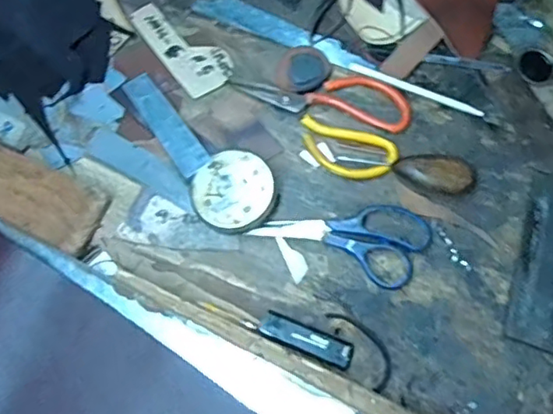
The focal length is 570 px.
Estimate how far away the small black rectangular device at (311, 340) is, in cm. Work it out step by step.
Endpoints: (261, 320), (351, 359)
Real size: about 8.6 cm
Size in the image = sqrt((351 - 261)^2 + (359 - 320)^2) = 98 px
Depth = focal length * real size / size in the image = 570 * 8.6 / 98 = 50.0 cm
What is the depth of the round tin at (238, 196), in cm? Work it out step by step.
Endpoints: (189, 190), (276, 190)
Real size: about 8.1 cm
Size in the image = 276 - 189 = 87 px
Depth = focal length * real size / size in the image = 570 * 8.1 / 87 = 53.1 cm
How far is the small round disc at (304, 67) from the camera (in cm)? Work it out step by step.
Endpoints: (276, 71), (332, 71)
Real size: about 5.6 cm
Size in the image = 332 - 276 = 56 px
Depth = focal length * real size / size in the image = 570 * 5.6 / 56 = 57.0 cm
